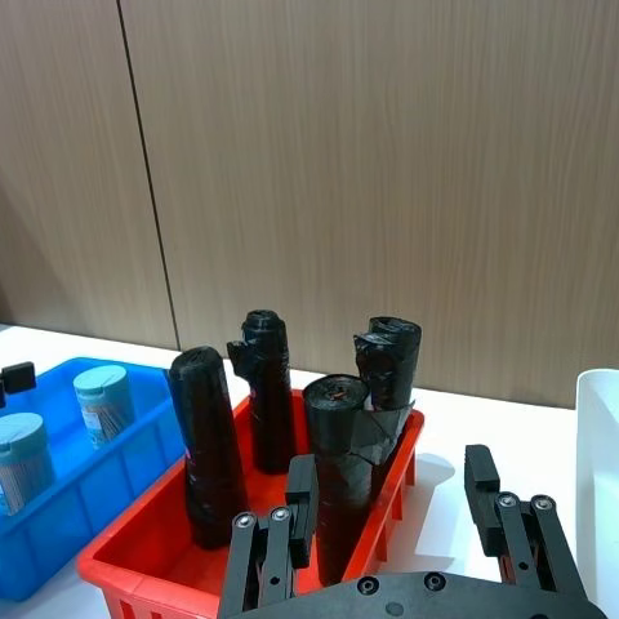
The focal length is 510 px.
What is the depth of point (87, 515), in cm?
40.8
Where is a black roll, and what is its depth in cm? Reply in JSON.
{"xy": [217, 497], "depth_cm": 39.0}
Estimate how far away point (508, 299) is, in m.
0.574
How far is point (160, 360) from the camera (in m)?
0.727
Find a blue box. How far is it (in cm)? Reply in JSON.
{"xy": [16, 551], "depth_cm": 35.1}
